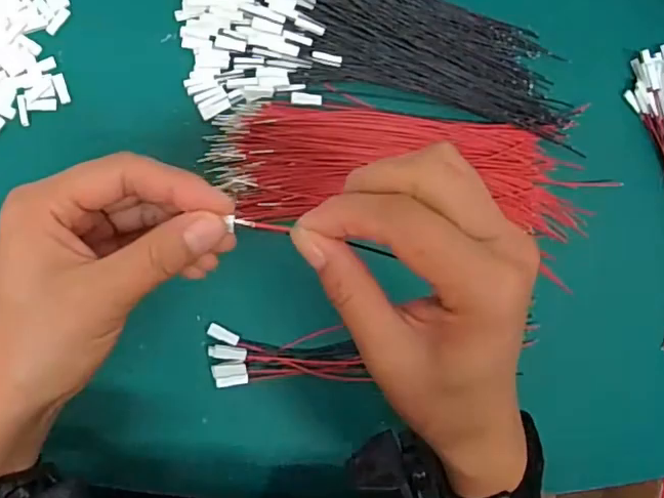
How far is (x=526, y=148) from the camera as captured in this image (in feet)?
1.441

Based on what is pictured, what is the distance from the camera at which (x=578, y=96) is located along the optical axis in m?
0.455

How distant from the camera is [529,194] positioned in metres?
0.437

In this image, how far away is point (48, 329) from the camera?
0.722 ft

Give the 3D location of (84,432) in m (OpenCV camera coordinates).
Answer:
(-0.147, 0.119, 0.363)

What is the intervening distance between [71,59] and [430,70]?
0.787 ft

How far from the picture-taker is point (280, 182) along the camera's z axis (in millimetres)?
386

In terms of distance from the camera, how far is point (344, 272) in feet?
0.776

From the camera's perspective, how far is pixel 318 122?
0.398 metres

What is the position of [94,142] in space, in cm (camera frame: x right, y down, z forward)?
(-14.6, -6.6, 36.6)

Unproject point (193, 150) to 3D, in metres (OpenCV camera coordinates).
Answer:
(-0.085, -0.060, 0.379)

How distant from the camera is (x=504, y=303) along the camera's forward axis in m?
0.218

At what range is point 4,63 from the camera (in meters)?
0.347
